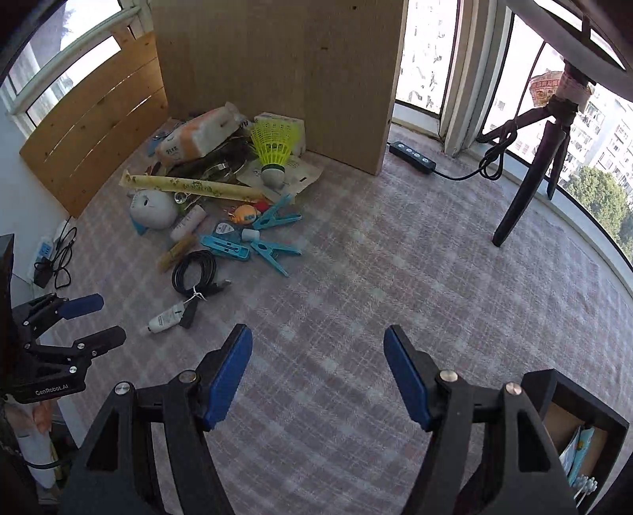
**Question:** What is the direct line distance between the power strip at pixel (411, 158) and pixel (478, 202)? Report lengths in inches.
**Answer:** approximately 4.1in

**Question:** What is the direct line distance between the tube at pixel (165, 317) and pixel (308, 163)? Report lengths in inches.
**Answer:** approximately 10.2in

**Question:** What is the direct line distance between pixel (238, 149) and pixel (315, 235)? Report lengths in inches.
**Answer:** approximately 5.9in

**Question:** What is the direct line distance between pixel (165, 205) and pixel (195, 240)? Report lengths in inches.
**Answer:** approximately 2.5in

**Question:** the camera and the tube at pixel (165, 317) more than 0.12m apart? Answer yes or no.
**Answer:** yes

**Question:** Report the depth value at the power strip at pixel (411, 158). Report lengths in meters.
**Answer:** approximately 0.280m

